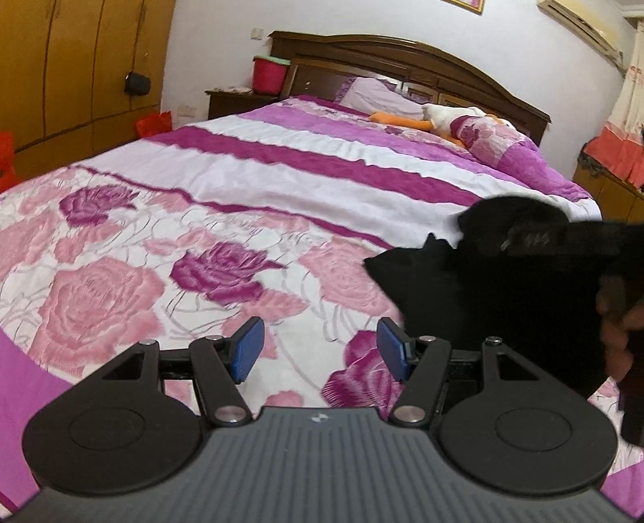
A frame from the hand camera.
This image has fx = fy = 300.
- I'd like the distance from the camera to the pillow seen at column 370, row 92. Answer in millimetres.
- About 1677 millimetres from the camera.
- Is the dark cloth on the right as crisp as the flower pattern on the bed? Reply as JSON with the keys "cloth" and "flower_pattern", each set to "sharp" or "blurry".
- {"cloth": "blurry", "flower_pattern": "sharp"}
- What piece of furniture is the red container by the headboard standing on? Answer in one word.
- Nightstand
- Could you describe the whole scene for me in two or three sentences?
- This is a bedroom with a large bed covered in a white, pink and purple spread with roses and stripes, set against a dark wooden headboard. A dark cloth is held over the right side of the bed, and a gripper with blue-tipped fingers fills the bottom of the view. Wooden cabinets stand on the left, and an air conditioner is mounted high on the wall at the right.
